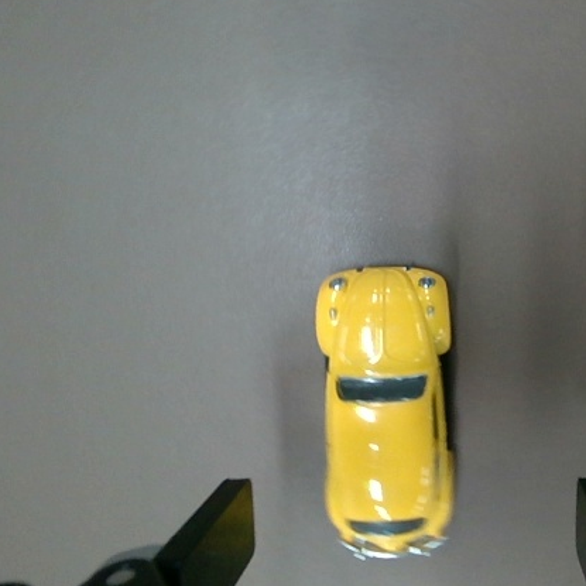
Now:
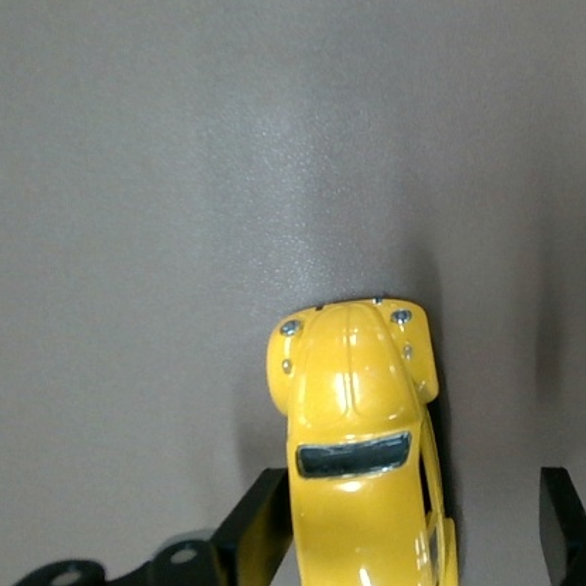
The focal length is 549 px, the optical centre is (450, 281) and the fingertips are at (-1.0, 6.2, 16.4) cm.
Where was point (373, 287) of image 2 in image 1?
[404, 257]
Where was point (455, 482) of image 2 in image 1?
[456, 416]
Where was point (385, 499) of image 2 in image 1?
[402, 424]
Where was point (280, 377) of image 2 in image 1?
[326, 322]
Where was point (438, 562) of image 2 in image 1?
[439, 480]
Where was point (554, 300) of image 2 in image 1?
[557, 277]
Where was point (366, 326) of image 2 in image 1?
[398, 288]
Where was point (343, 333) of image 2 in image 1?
[380, 292]
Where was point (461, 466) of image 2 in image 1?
[463, 405]
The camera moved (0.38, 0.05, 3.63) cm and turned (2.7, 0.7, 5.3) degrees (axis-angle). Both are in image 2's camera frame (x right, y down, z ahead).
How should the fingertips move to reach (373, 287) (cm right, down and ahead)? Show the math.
Match in image 1: (404, 257)
Lens distortion: small
With the camera's turn undone = (404, 257) rotated by (-2.7, -0.7, -5.3) degrees = (396, 287)
Disparity in x = 396 - 373 = 23 px
Pixels from centre = 396 - 450 = -54 px
Depth = (focal length · move right - pixels from centre · move ahead) / disparity = (549 · 0.38 - (-54) · 3.63) / 23 = (208.62 - (-196.02)) / 23 = 404.64 / 23 = 17.6 cm
Right of the camera = (x - centre x) · depth / focal length = (373 - 450) · 17.6 / 549 = -2.5 cm
Down from the camera = (y - centre y) · depth / focal length = (287 - 281) · 17.6 / 549 = 0.2 cm
From the fingertips = (right, down, depth) - fingertips = (-2.5, 0.2, 17.6) - (-1.0, 6.2, 16.4) = (-1.5, -6.0, 1.2) cm
Is that point where the fingertips would close? no
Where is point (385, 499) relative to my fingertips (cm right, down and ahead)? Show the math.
Match in image 1: (402, 424)
Lens distortion: small
With the camera's turn undone = (402, 424) rotated by (-2.7, -0.7, -5.3) degrees = (409, 456)
Disparity in y = 456 - 499 = -43 px
Pixels from centre = 456 - 281 = 175 px
Depth = (focal length · move down - pixels from centre · move ahead) / disparity = (549 · 0.05 - 175 · 3.63) / (-43) = (27.45 - 635.25) / (-43) = -607.8 / (-43) = 14.1 cm
Right of the camera = (x - centre x) · depth / focal length = (385 - 450) · 14.1 / 549 = -1.7 cm
Down from the camera = (y - centre y) · depth / focal length = (499 - 281) · 14.1 / 549 = 5.6 cm
From the fingertips = (right, down, depth) - fingertips = (-1.7, 5.6, 14.1) - (-1.0, 6.2, 16.4) = (-0.7, -0.6, -2.3) cm
Is that point where the fingertips would close? yes
